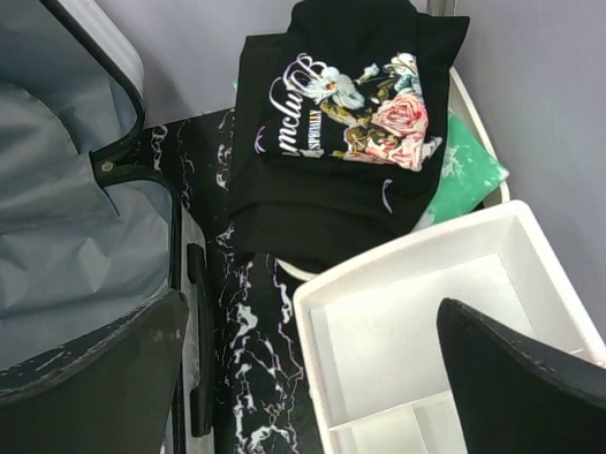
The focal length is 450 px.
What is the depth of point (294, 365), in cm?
53.8
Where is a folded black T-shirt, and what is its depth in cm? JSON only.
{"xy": [339, 120], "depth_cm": 43.2}
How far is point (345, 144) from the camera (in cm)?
41.9
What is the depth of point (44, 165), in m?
0.58
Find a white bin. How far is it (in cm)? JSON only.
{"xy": [402, 304], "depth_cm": 33.7}
